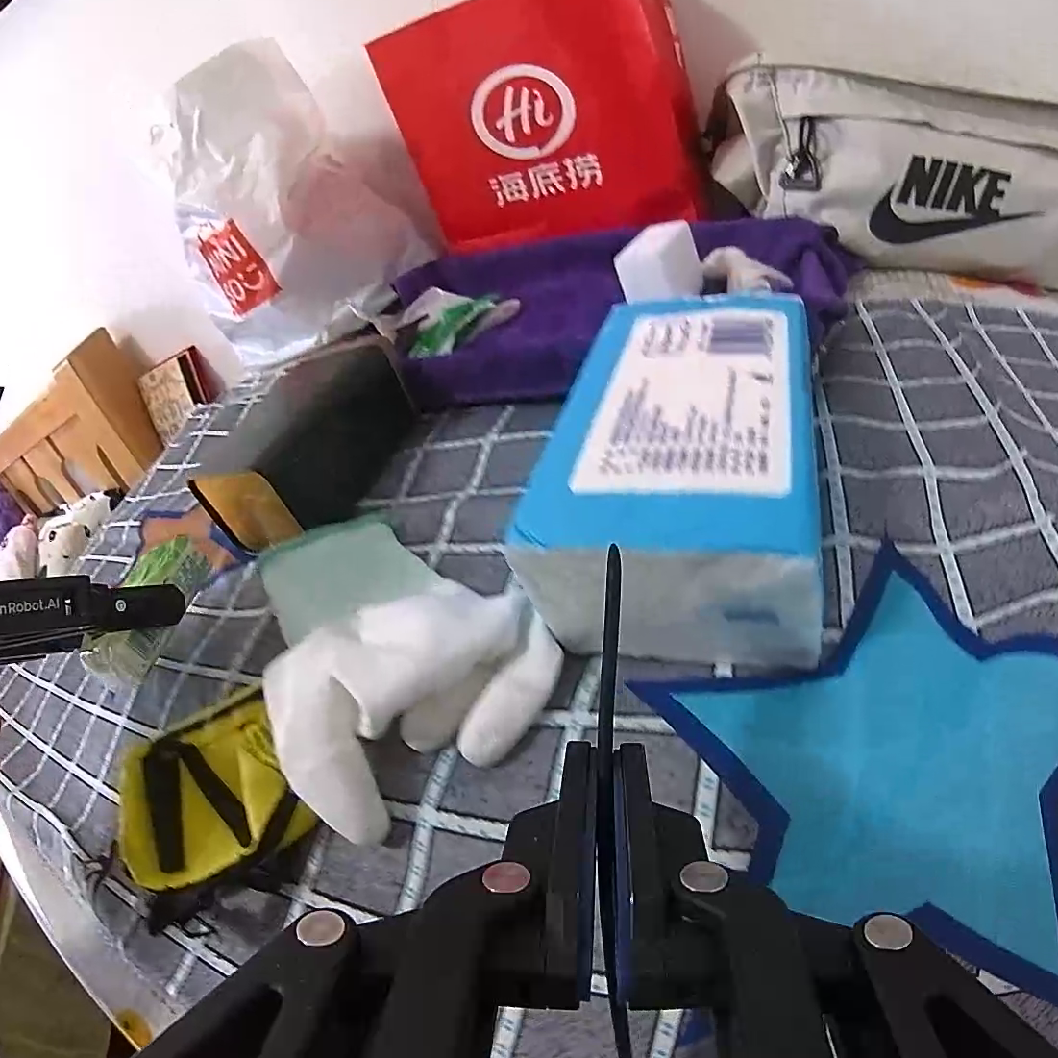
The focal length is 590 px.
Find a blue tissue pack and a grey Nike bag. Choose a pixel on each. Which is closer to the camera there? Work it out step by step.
Blue tissue pack: at (679, 455), depth ≈ 17.0 cm
Grey Nike bag: at (930, 178), depth ≈ 29.1 cm
Depths: 17.0 < 29.1
Answer: blue tissue pack
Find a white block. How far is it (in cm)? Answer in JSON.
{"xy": [658, 264], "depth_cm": 29.1}
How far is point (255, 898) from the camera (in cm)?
16.9
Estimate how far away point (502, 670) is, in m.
0.188
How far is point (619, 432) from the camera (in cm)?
18.4
